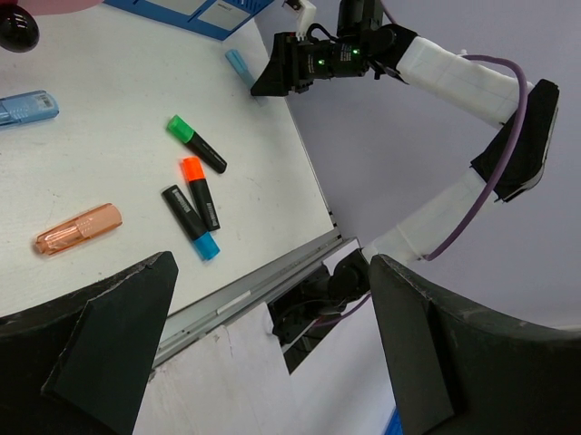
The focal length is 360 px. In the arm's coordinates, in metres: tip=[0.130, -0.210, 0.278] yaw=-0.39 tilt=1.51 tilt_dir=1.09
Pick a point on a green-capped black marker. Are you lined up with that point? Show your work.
Green-capped black marker: pixel (178, 127)
Where the gripper would land if lowered straight down: (13, 347)
Gap right in the picture ≈ 0.078 m
Gap up in the picture ≈ 0.304 m
Picture right, in the arm's axes = (cos(yaw), sin(yaw)) = (cos(-0.39), sin(-0.39)) = (0.925, -0.380)
Picture up, in the arm's axes = (-sin(yaw), cos(yaw)) = (0.380, 0.925)
Move = gap right · picture right + gap up · picture up = 0.078 · (0.925, -0.380) + 0.304 · (0.380, 0.925) = (0.188, 0.252) m
New position = tip + move = (0.130, -0.210) + (0.188, 0.252) = (0.318, 0.042) m
Distance to move = √(0.188² + 0.252²) = 0.314 m
Lined up (within 0.02 m)? 0.314 ≥ 0.02, so no
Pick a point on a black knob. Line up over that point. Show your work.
Black knob: pixel (19, 27)
Where the gripper would land if lowered straight down: (13, 347)
Gap right in the picture ≈ -0.109 m
Gap up in the picture ≈ 0.174 m
Picture right, in the arm's axes = (cos(yaw), sin(yaw)) = (cos(-0.39), sin(-0.39)) = (0.925, -0.380)
Picture up, in the arm's axes = (-sin(yaw), cos(yaw)) = (0.380, 0.925)
Move = gap right · picture right + gap up · picture up = -0.109 · (0.925, -0.380) + 0.174 · (0.380, 0.925) = (-0.035, 0.202) m
New position = tip + move = (0.130, -0.210) + (-0.035, 0.202) = (0.095, -0.008) m
Distance to move = √((-0.035)² + 0.202²) = 0.205 m
Lined up to begin with (within 0.02 m)? 0.205 ≥ 0.02, so no
